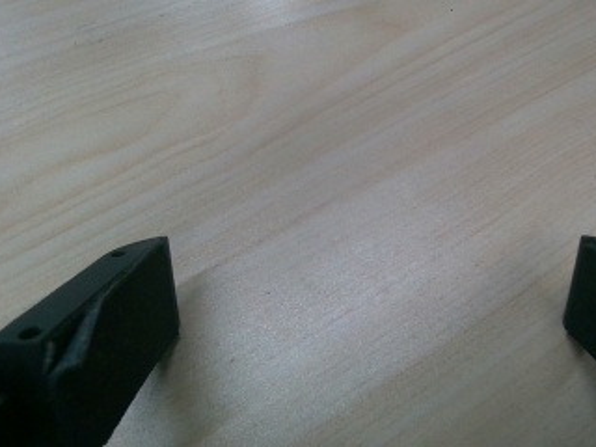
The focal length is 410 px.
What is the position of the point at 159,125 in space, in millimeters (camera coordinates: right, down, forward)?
(-51, -36, 154)

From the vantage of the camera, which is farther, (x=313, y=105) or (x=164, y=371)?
(x=313, y=105)

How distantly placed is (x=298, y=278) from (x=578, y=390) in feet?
0.277

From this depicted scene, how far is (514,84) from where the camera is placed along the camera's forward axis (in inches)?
6.08

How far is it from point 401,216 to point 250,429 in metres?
0.077

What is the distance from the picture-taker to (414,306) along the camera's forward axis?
120 millimetres

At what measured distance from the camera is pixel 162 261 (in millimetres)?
88

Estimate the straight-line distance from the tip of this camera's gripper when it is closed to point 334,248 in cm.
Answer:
1.7

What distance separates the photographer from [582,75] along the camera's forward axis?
0.155m

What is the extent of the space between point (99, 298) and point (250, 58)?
129mm

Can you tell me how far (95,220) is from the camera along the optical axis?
140 millimetres

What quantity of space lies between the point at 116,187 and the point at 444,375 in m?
0.121

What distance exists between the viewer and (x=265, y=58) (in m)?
0.168

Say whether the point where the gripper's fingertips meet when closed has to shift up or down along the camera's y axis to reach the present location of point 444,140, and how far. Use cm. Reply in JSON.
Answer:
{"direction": "up", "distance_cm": 3.8}

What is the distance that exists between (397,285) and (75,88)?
0.487 feet

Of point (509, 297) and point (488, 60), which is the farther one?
point (488, 60)

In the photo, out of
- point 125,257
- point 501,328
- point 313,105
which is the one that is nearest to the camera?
point 125,257

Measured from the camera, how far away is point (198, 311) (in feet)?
0.405

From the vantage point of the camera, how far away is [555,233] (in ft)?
0.412

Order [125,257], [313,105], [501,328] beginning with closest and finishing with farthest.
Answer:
1. [125,257]
2. [501,328]
3. [313,105]

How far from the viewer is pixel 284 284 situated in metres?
0.124

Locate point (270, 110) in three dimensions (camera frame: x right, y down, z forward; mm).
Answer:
(-10, -43, 155)

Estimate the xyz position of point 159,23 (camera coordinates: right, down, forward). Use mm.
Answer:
(-60, -88, 181)

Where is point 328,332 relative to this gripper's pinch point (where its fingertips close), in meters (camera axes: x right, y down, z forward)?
(-0.010, 0.024, 0.004)

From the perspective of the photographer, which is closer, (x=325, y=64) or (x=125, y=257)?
(x=125, y=257)

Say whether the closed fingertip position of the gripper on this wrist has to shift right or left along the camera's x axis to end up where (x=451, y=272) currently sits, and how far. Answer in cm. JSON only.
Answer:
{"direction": "right", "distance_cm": 3.0}

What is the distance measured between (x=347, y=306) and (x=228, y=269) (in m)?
0.038
